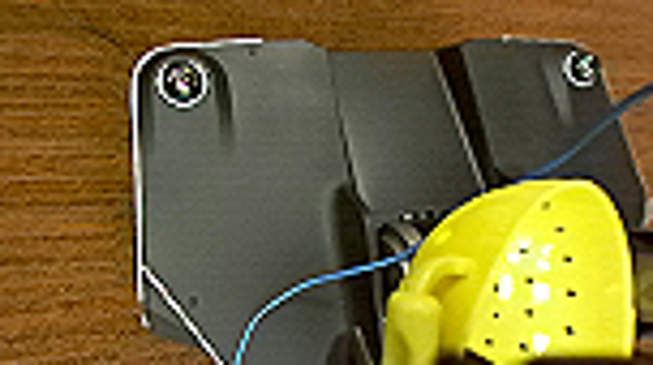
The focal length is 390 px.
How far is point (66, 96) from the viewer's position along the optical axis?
0.622m

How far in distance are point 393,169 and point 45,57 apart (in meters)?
0.586

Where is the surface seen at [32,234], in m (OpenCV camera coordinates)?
(-0.439, 0.077, 0.575)

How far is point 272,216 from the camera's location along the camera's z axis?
1.351ft

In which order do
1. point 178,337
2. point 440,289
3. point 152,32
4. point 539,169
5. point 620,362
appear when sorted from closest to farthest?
1. point 620,362
2. point 440,289
3. point 178,337
4. point 539,169
5. point 152,32

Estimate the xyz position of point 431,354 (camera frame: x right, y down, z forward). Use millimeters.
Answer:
(31, 50, 114)

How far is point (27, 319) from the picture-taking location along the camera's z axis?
1.874ft

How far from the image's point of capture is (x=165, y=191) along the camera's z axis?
398 millimetres

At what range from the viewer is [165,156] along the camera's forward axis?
40.7 cm

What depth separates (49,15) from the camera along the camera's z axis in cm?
64.6

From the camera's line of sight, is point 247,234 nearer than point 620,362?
No

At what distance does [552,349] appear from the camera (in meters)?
0.162

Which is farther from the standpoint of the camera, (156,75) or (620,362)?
(156,75)

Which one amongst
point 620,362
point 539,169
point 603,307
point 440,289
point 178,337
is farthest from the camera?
point 539,169

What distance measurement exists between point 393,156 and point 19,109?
57.2 centimetres

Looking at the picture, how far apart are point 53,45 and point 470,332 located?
0.765 metres

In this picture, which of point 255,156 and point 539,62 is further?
point 539,62

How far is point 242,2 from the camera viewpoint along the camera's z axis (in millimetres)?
733

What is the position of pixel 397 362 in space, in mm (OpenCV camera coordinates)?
(22, 55, 120)

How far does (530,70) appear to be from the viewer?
0.548 metres

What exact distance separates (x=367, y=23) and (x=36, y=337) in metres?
0.757

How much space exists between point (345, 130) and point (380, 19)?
1.238 ft

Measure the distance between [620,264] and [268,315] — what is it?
302 mm
